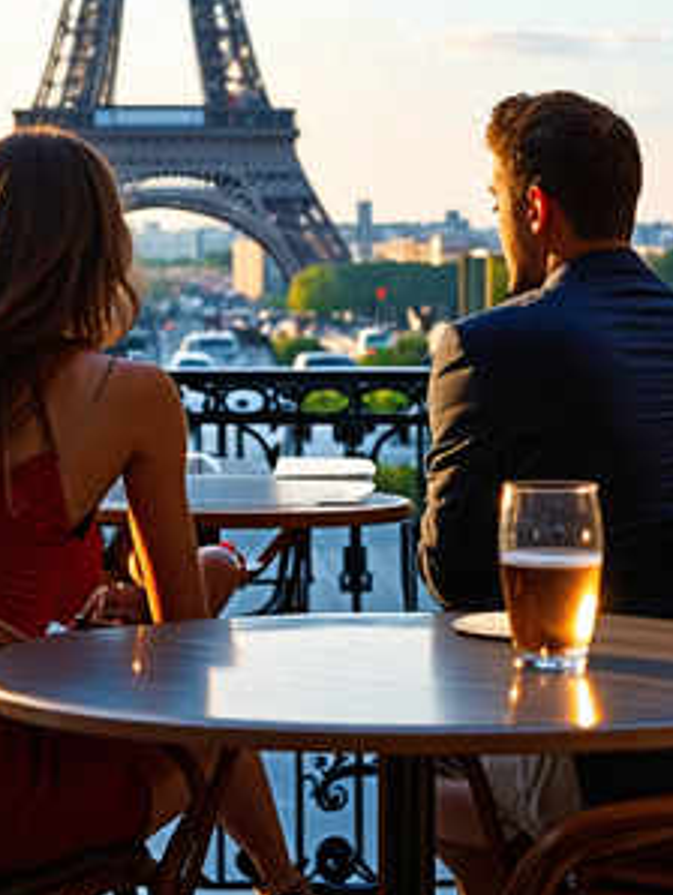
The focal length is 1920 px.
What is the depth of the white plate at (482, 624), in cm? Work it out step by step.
Edge pixels: (453, 621), (510, 626)
Real size ≈ 5.9 cm
Apparent size = √((510 − 453)² + (626 − 621)²) = 57 px
Distance = focal length × real size ÷ apparent size = 1920 × 5.9 ÷ 57 = 198.7 cm
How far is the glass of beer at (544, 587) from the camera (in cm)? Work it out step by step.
Edge pixels: (550, 480), (550, 669)
Real size ≈ 16.5 cm
Apparent size = 669 − 480 = 189 px
Distance = focal length × real size ÷ apparent size = 1920 × 16.5 ÷ 189 = 167.6 cm
